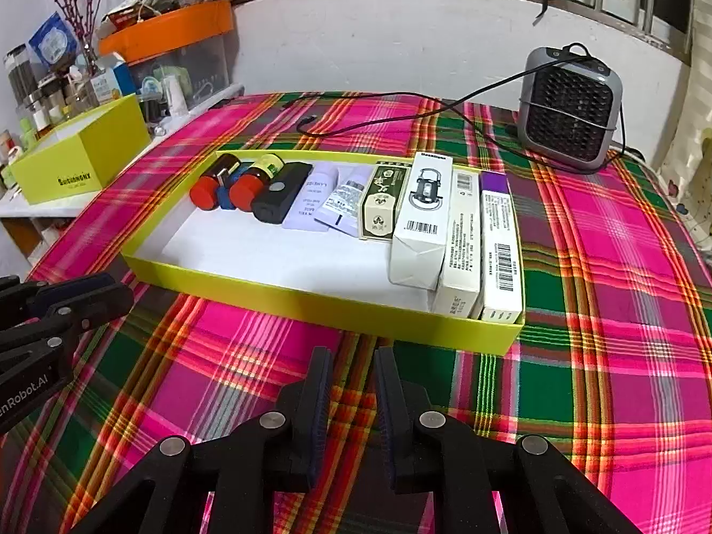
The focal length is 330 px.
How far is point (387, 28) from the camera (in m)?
0.539
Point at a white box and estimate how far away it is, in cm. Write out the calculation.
Position in the image: (419, 241)
Edge pixels: (398, 215), (447, 224)
Size in the image = √((447 − 398)² + (224 − 215)²) = 50 px
Physical size ≈ 2.9 cm
Distance = focal length × physical size ÷ size in the image = 330 × 2.9 ÷ 50 = 19.1 cm
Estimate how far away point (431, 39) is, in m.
0.537
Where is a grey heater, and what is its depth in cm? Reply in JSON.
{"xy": [568, 103], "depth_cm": 27.4}
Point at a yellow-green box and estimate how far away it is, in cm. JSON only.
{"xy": [86, 151], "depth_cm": 31.9}
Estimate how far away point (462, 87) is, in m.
0.593
